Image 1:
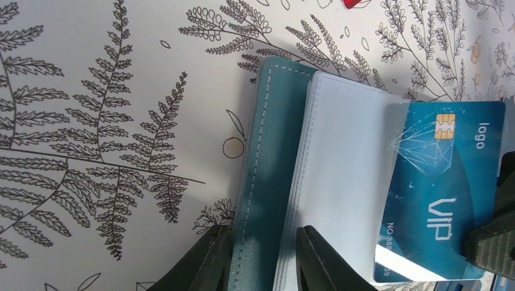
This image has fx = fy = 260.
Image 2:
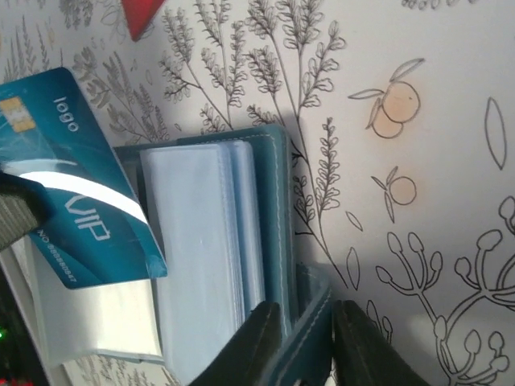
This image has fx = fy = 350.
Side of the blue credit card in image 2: left.
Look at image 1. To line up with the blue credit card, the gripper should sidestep right.
